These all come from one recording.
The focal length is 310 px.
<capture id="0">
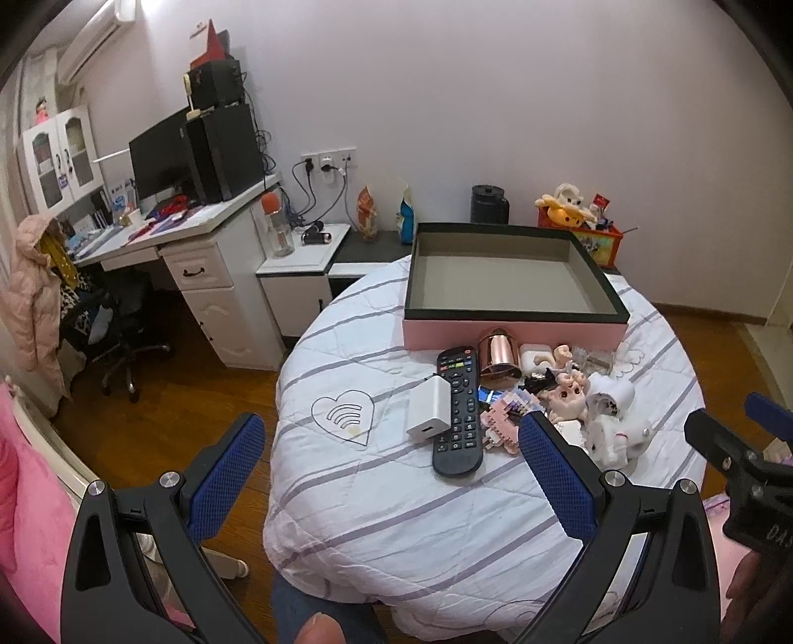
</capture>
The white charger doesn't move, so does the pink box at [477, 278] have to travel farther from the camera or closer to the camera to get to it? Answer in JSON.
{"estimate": "closer"}
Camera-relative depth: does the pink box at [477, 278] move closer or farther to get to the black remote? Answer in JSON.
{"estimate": "closer"}
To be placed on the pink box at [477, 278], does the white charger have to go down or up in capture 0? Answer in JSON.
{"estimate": "up"}
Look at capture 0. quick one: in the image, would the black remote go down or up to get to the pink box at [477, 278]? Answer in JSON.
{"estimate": "up"}
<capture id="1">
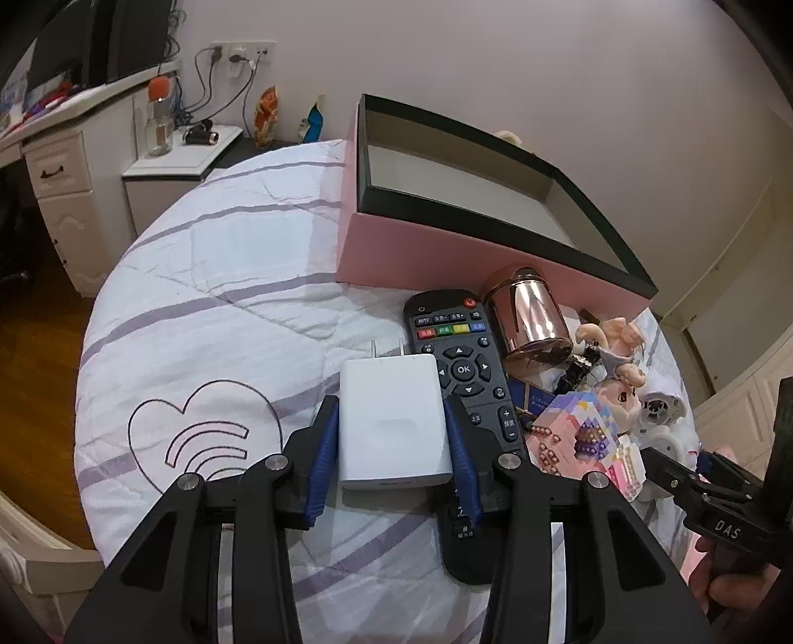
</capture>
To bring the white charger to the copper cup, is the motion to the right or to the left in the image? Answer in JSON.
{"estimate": "right"}
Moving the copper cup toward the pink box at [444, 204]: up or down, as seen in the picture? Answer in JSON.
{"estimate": "up"}
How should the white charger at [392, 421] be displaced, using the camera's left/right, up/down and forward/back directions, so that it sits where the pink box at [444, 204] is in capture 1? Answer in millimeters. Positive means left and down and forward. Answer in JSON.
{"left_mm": -25, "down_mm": -91, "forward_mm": 29}
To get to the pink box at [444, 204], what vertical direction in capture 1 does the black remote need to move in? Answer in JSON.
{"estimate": "up"}
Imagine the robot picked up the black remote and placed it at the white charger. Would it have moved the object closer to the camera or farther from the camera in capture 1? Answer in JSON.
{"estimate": "closer"}
